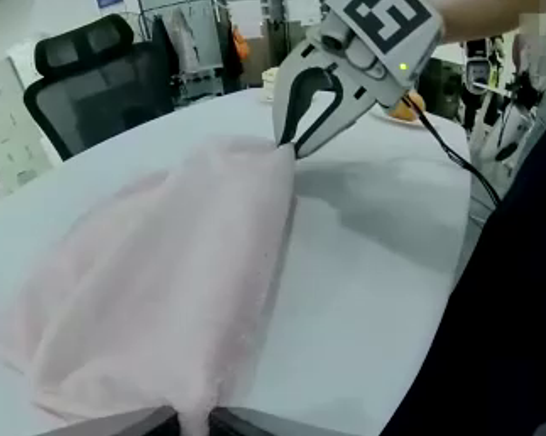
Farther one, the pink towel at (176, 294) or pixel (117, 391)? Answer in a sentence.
Between the pink towel at (176, 294) and pixel (117, 391), the one lying at greater depth is the pink towel at (176, 294).

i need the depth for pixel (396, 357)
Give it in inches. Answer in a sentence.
Seen from the camera, pixel (396, 357) lies at a depth of 5.7 in.

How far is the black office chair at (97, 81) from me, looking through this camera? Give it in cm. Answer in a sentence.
The black office chair at (97, 81) has a depth from the camera of 74.3 cm.

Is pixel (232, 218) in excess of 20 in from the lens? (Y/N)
N

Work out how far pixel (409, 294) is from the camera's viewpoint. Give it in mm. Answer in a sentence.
Seen from the camera, pixel (409, 294) lies at a depth of 185 mm.

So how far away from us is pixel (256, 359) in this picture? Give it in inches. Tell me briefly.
The depth of pixel (256, 359) is 5.4 in.

